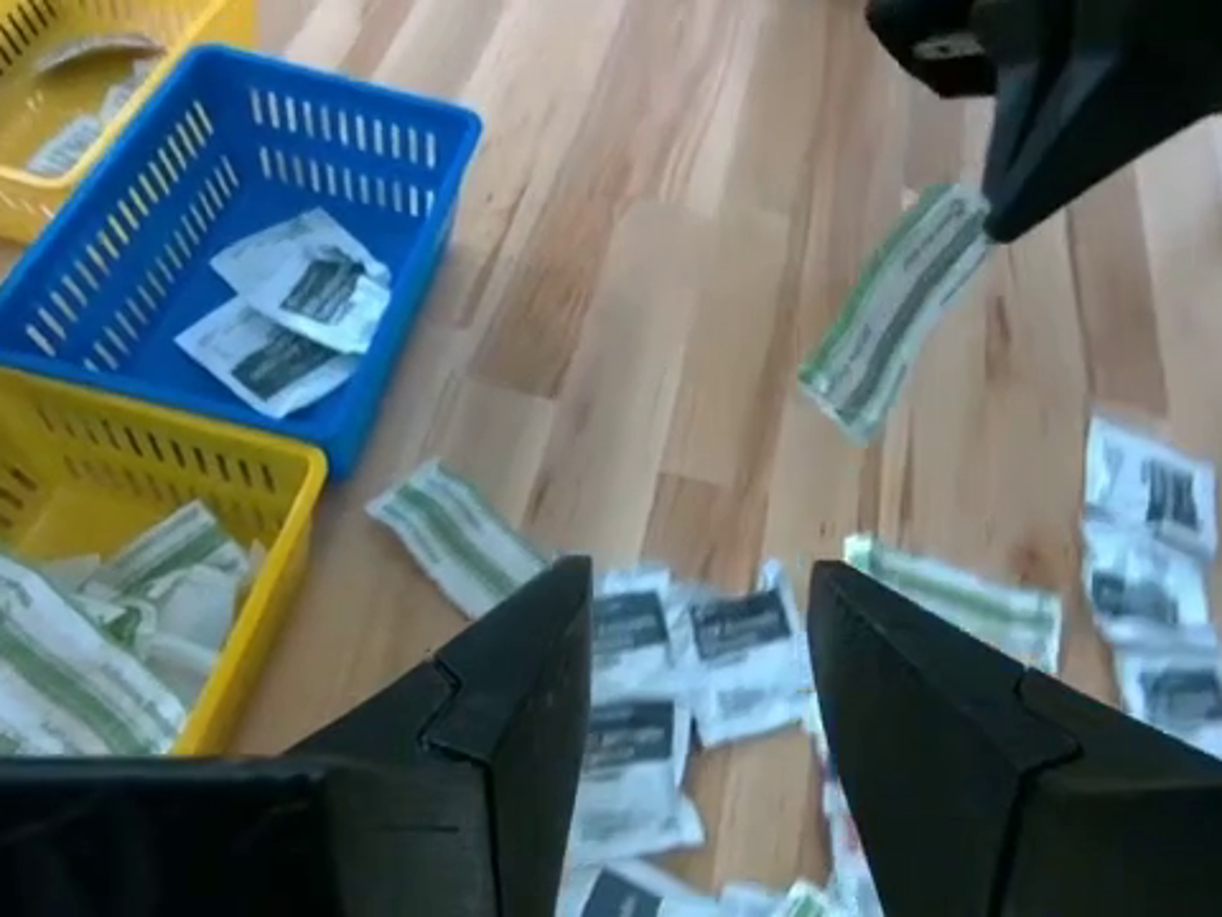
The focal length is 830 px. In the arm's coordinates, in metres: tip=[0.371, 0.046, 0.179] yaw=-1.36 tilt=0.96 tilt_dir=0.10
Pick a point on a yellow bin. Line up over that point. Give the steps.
Yellow bin: at (42, 462)
Where the gripper would land: (591, 843)
Offset right in the image ~ -0.183 m
Offset up in the image ~ 0.104 m
Image right, in the arm's axes = (cos(yaw), sin(yaw)) = (cos(-1.36), sin(-1.36)) = (0.209, -0.978)
Image up, in the arm's axes = (-sin(yaw), cos(yaw)) = (0.978, 0.209)
Move = offset right * image right + offset up * image up = -0.183 * (0.209, -0.978) + 0.104 * (0.978, 0.209) = (0.063, 0.201) m
Goal = tip + move = (0.371, 0.046) + (0.063, 0.201) = (0.434, 0.247) m
Distance to move = sqrt(0.063**2 + 0.201**2) = 0.211 m
Lined up before moving (within 0.02 m)? 0.211 >= 0.02, so no
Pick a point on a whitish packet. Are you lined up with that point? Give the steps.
Whitish packet: at (1151, 485)
Where the gripper would land: (591, 843)
Offset right in the image ~ 0.232 m
Offset up in the image ~ 0.142 m
Image right, in the arm's axes = (cos(yaw), sin(yaw)) = (cos(-1.36), sin(-1.36)) = (0.209, -0.978)
Image up, in the arm's axes = (-sin(yaw), cos(yaw)) = (0.978, 0.209)
Move = offset right * image right + offset up * image up = 0.232 * (0.209, -0.978) + 0.142 * (0.978, 0.209) = (0.187, -0.197) m
Goal = tip + move = (0.371, 0.046) + (0.187, -0.197) = (0.558, -0.151) m
Distance to move = sqrt(0.187**2 + (-0.197)**2) = 0.272 m
Lined up (within 0.02 m)? 0.272 >= 0.02, so no
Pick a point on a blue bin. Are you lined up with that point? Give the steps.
Blue bin: at (263, 138)
Where the gripper would land: (591, 843)
Offset right in the image ~ -0.146 m
Offset up in the image ~ 0.251 m
Image right, in the arm's axes = (cos(yaw), sin(yaw)) = (cos(-1.36), sin(-1.36)) = (0.209, -0.978)
Image up, in the arm's axes = (-sin(yaw), cos(yaw)) = (0.978, 0.209)
Move = offset right * image right + offset up * image up = -0.146 * (0.209, -0.978) + 0.251 * (0.978, 0.209) = (0.215, 0.195) m
Goal = tip + move = (0.371, 0.046) + (0.215, 0.195) = (0.586, 0.241) m
Distance to move = sqrt(0.215**2 + 0.195**2) = 0.290 m
Lined up (within 0.02 m)? 0.290 >= 0.02, so no
